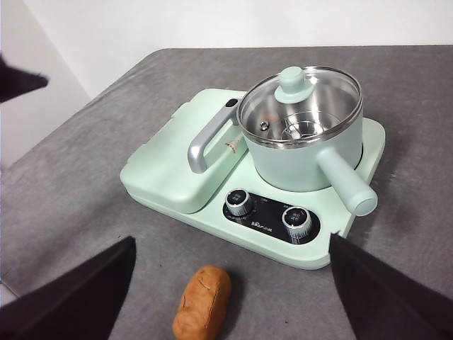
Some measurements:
> Say the move that gets the fingers lined up with the potato. In cm, please. Format: JSON Use signs: + is right and up.
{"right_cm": -3.3, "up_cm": -20.2}
> Find the left/right offset of the steamer relative to the tips of the gripper. In cm, please. Format: JSON Use signs: + is right.
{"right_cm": 8.3}
> By how much should the gripper move forward to bring its tips level with the steamer? In cm, please. Format: JSON
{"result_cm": 24.4}
> How far to go forward till I'm level with the potato? In cm, please. Format: JSON
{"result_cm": 18.2}
